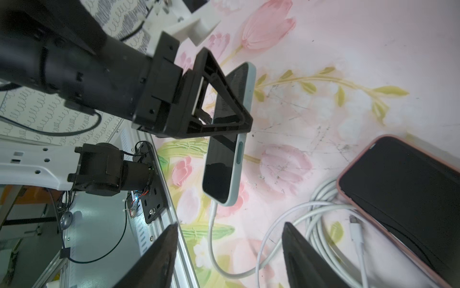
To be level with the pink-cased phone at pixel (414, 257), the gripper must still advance 0.7 inches.
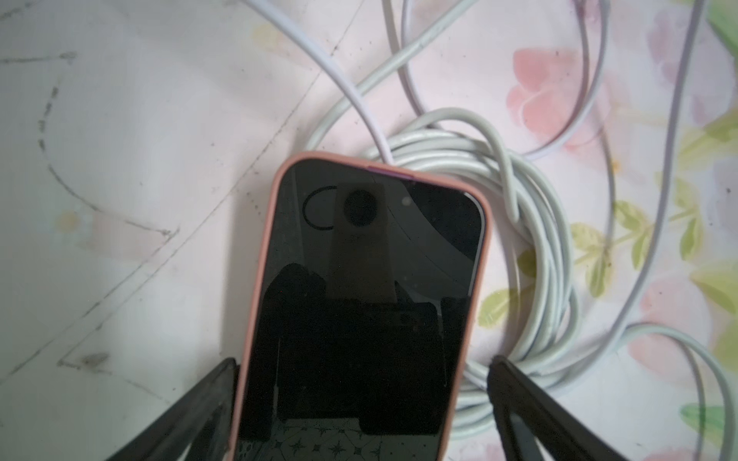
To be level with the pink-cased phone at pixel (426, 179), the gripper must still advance 0.8 inches.
